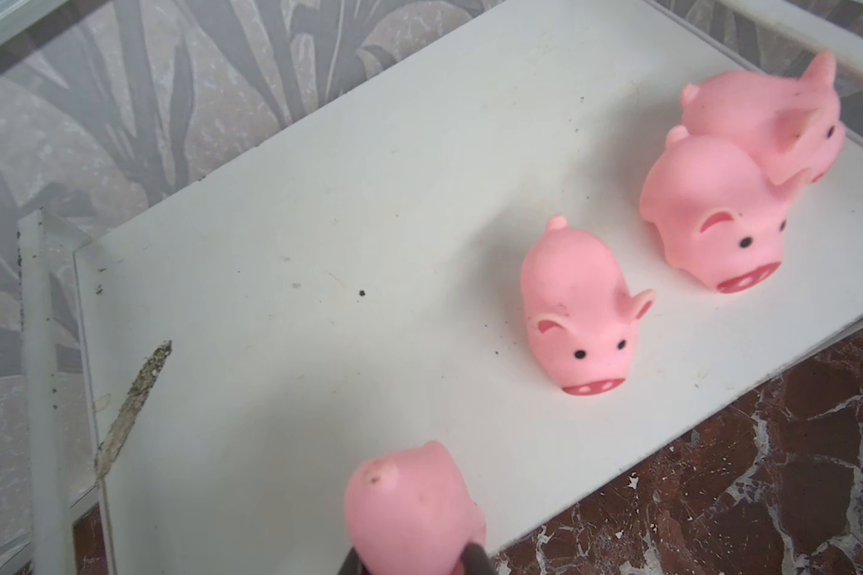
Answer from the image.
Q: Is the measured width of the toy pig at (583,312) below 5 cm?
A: Yes.
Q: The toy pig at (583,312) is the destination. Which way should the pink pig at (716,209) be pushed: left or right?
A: Left.
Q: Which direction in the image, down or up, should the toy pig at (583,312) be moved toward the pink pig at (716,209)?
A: Up.
